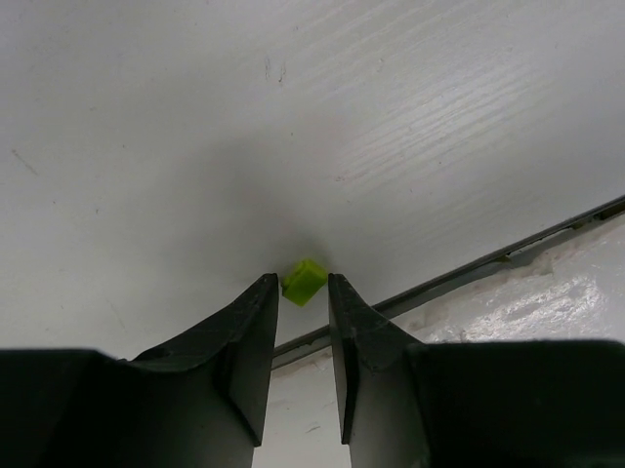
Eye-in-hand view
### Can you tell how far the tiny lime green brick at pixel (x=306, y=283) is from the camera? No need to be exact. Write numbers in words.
One hundred forty-five millimetres

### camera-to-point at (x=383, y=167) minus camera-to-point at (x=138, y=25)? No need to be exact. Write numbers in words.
Twenty-three millimetres

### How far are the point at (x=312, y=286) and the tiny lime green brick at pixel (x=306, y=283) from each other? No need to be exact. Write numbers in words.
Three millimetres

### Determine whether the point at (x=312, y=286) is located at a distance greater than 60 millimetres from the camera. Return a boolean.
True

